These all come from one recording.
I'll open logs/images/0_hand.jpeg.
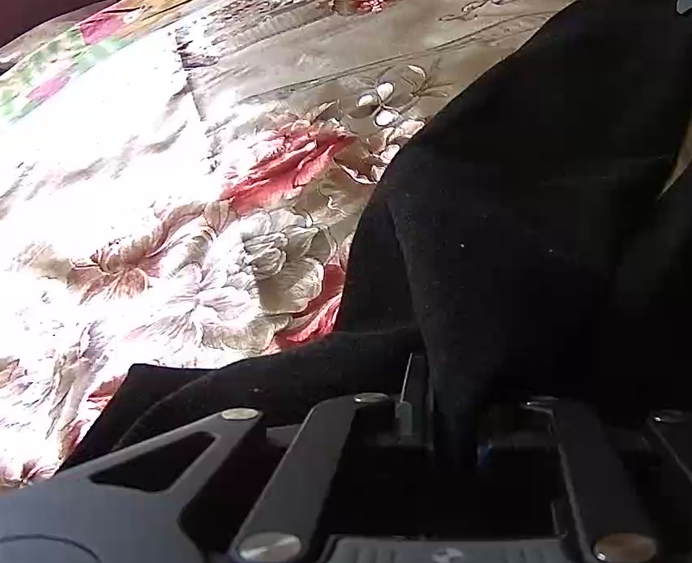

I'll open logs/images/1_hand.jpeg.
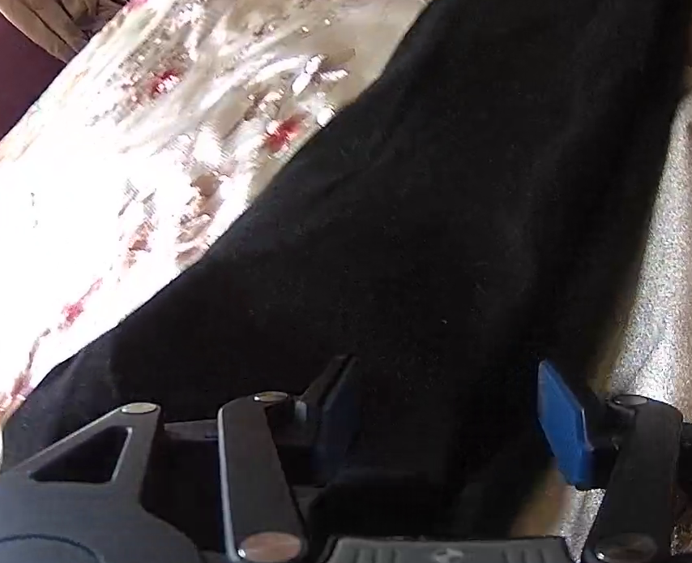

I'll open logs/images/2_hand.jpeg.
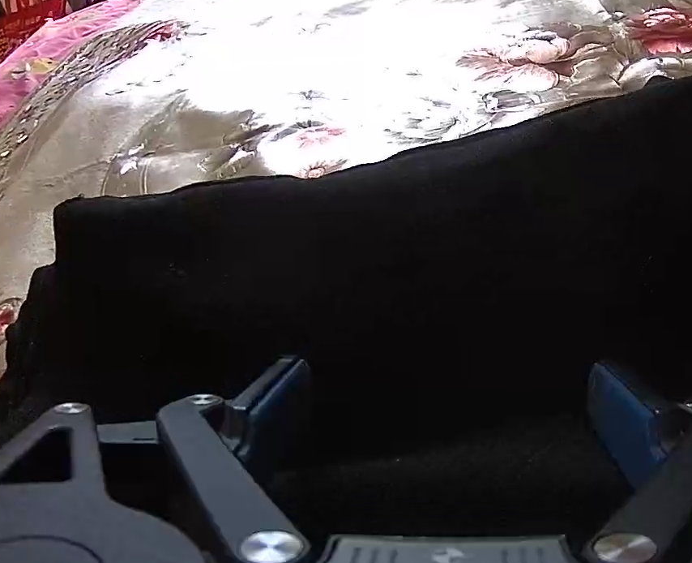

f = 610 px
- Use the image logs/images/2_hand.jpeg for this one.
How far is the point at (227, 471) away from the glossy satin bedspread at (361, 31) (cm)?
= 47.0
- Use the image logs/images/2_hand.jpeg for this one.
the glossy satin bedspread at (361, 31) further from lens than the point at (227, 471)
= yep
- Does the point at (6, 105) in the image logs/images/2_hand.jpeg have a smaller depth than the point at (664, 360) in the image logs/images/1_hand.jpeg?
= nope
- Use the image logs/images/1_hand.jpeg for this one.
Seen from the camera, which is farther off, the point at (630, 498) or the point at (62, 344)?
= point at (62, 344)
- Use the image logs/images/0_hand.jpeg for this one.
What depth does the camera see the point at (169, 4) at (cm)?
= 85.1
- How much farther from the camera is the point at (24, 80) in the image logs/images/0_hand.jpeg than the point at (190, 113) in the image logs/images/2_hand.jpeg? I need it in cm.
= 47.3
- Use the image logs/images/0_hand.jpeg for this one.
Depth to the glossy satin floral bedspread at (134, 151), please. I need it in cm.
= 47.4
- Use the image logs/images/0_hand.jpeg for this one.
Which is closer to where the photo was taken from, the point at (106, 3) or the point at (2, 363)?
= point at (2, 363)
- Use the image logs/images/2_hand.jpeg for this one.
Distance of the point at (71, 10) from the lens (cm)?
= 184.7
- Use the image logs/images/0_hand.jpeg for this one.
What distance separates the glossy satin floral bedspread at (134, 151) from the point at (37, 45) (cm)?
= 140.0
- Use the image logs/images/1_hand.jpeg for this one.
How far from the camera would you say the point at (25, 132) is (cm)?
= 96.5
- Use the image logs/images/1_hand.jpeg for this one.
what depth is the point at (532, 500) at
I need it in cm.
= 13.9
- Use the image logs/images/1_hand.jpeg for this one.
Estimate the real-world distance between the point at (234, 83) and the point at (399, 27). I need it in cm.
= 17.8
